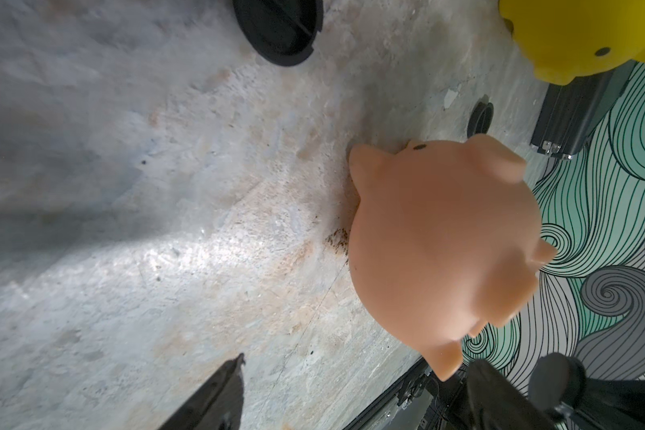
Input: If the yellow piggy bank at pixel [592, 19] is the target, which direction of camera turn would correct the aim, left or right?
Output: right
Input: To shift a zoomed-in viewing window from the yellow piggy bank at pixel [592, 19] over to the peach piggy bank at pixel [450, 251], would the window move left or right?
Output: left
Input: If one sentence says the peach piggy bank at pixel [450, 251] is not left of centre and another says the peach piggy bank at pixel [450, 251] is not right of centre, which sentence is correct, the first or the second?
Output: the first
